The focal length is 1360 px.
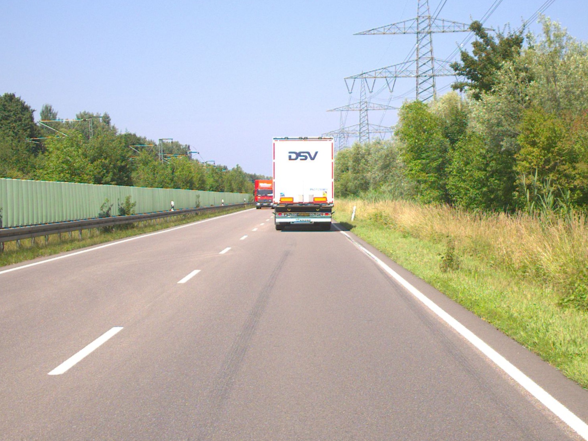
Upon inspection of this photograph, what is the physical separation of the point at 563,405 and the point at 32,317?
8807mm

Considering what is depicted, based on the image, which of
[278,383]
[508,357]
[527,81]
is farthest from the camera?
[527,81]

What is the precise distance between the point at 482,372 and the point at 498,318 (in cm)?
481

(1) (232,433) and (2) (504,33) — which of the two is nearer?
(1) (232,433)

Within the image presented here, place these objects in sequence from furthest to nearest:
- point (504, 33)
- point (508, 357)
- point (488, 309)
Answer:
1. point (504, 33)
2. point (488, 309)
3. point (508, 357)

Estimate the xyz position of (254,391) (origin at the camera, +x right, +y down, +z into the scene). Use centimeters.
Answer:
(-30, 130, 1045)

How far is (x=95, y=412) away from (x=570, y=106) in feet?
120

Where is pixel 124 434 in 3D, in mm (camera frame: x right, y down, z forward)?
(-1057, 1330, 8534)

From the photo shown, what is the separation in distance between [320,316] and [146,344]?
353 centimetres

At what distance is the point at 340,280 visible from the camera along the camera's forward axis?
24.1 meters

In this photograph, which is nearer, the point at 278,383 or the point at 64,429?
the point at 64,429

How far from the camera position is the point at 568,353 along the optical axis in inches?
478

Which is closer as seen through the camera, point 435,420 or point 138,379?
point 435,420

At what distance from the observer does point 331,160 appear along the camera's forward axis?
2209 inches

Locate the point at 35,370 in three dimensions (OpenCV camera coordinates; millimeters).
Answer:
(-2223, 1278, 11767)

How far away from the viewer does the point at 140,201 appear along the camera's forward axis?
187ft

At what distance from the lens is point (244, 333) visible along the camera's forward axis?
14.9m

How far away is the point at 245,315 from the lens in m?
16.9

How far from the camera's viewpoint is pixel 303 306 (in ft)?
60.1

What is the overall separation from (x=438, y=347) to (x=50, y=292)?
9336mm

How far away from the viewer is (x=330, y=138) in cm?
5616

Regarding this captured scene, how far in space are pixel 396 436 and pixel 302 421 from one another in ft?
2.73

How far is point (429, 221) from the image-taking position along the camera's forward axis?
45.2 meters
